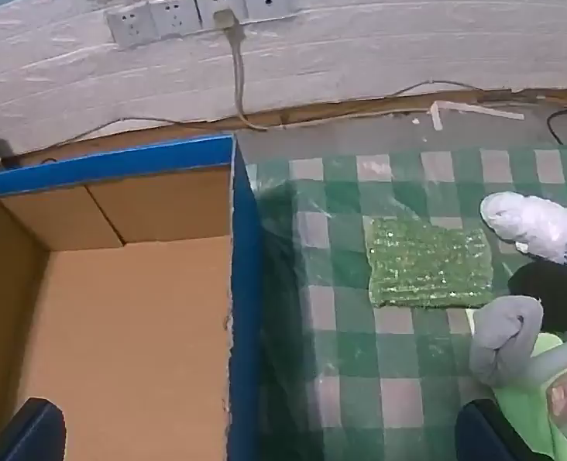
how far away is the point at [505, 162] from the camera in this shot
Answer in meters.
0.41
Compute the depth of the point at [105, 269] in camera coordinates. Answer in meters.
0.39
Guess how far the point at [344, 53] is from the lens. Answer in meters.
0.89
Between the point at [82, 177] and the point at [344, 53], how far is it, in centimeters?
70
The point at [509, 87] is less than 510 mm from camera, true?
no
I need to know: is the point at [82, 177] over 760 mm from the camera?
no
